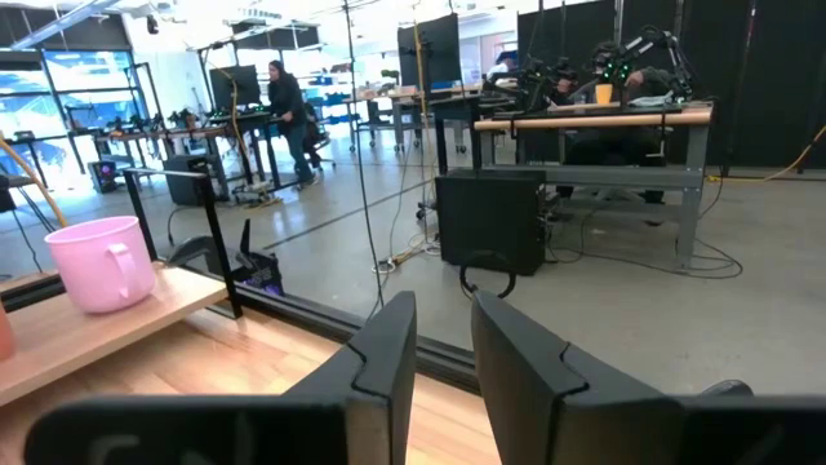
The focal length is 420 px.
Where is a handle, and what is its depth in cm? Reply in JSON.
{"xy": [119, 251], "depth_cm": 44.2}
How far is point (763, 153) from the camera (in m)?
3.393
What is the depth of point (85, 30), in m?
4.413
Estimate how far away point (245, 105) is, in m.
4.366
